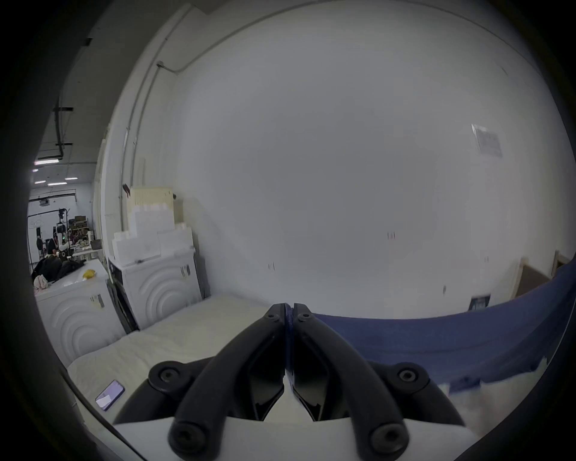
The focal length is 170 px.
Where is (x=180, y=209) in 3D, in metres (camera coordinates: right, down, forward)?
(-0.985, -0.194, 1.344)

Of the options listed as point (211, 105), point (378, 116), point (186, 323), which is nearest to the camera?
point (378, 116)

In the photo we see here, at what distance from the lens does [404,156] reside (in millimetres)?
620

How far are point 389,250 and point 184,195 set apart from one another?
61.60 inches

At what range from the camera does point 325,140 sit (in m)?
0.765

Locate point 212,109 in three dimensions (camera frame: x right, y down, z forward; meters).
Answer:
(-0.627, -0.999, 1.074)

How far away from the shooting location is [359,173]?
725mm

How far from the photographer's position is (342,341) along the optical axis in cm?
6.5

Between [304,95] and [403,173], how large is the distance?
2.230 ft

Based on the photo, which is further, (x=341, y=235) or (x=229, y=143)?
(x=229, y=143)

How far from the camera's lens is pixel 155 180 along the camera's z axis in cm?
145.5

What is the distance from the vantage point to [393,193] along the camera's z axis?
672mm

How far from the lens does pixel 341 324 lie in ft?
2.491

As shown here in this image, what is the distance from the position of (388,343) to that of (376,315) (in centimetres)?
20.5

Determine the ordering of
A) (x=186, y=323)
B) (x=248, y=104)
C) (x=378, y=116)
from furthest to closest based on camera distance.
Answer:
(x=248, y=104)
(x=186, y=323)
(x=378, y=116)

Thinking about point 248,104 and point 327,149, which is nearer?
point 327,149

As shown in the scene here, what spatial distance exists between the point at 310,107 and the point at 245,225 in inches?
31.31

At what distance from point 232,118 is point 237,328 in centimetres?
132.7

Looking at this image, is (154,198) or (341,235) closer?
(341,235)

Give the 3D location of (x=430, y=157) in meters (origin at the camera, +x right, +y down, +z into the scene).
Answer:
(0.663, -0.345, 0.563)

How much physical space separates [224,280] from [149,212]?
713 millimetres

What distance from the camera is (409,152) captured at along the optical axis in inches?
23.86

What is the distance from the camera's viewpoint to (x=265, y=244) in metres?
0.984
